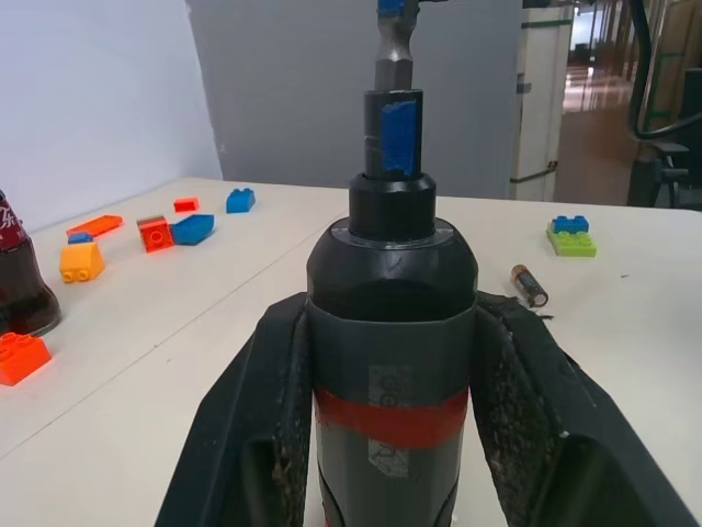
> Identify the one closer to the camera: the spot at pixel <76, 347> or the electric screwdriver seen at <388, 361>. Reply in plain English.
It's the electric screwdriver seen at <388, 361>.
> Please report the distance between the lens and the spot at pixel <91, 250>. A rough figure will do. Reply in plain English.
I'd say 45 centimetres.
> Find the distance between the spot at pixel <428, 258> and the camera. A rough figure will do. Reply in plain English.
About 8 centimetres.
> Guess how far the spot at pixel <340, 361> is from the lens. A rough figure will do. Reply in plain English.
The camera is 8 centimetres from the spot at pixel <340, 361>.
